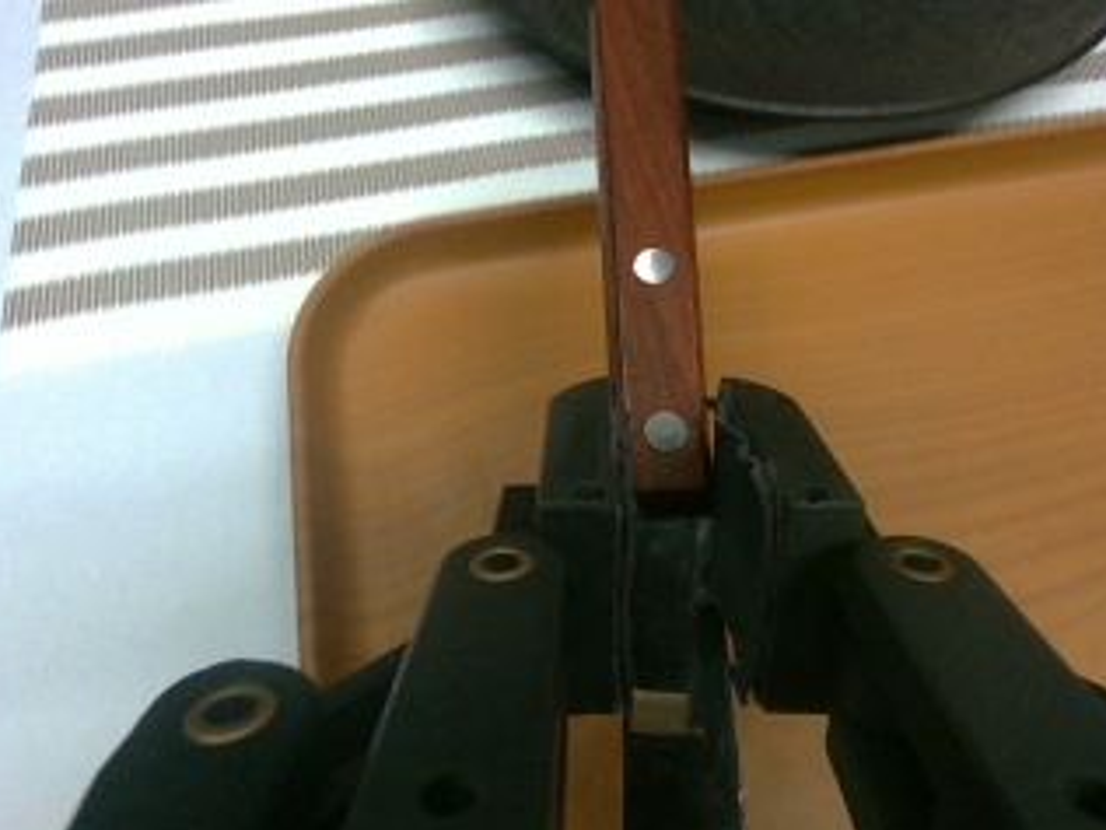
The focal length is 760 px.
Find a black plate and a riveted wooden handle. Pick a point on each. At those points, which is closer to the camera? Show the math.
Black plate: pixel (789, 57), depth ≈ 20.7 cm
Riveted wooden handle: pixel (652, 330), depth ≈ 9.7 cm
Compare the depths: 9.7 < 20.7
Closer to the camera: riveted wooden handle
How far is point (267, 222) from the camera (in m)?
0.19
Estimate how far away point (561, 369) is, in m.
0.17
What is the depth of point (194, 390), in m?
0.17
